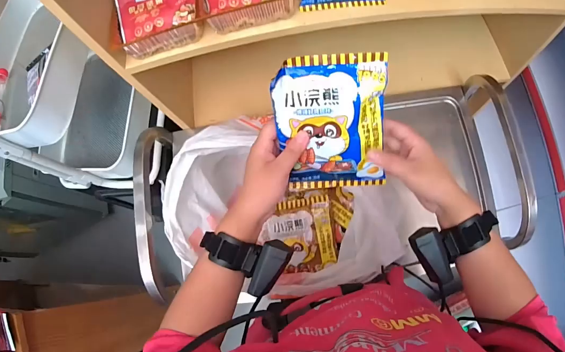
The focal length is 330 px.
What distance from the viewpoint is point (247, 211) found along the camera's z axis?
0.36 m

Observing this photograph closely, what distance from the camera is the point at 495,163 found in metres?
1.13

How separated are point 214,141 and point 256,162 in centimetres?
14.7

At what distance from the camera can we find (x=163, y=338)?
30.4cm

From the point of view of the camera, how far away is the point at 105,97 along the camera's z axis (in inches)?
32.65

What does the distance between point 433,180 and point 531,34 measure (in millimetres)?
723

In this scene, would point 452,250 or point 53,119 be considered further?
point 53,119

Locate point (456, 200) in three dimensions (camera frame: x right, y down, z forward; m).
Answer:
(0.192, 0.029, 0.328)

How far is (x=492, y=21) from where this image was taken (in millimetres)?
699

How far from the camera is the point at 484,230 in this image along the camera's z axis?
31.1 centimetres

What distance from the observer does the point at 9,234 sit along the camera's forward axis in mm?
1125

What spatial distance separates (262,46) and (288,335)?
0.70 metres

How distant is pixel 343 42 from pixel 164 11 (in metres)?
0.50

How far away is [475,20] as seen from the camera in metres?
0.71

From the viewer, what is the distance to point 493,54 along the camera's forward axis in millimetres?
700

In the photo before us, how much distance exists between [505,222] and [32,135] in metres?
1.50

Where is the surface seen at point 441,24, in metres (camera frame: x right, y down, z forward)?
(0.420, -0.399, 0.730)

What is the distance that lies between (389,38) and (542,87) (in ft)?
1.80

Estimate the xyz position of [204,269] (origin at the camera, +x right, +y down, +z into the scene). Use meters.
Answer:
(-0.087, 0.106, 0.353)
